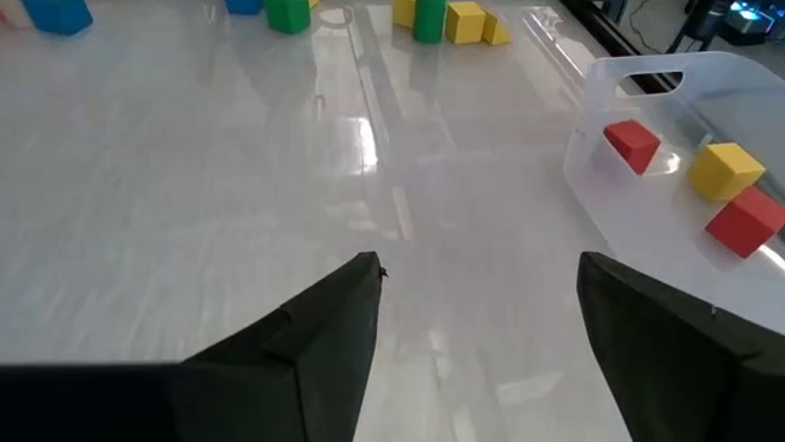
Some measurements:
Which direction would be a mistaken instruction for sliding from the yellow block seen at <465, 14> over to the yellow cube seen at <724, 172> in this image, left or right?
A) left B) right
A
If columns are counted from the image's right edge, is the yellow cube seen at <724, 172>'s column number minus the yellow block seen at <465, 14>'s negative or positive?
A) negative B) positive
A
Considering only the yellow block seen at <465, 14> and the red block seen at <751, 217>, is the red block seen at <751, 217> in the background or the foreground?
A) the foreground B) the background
A
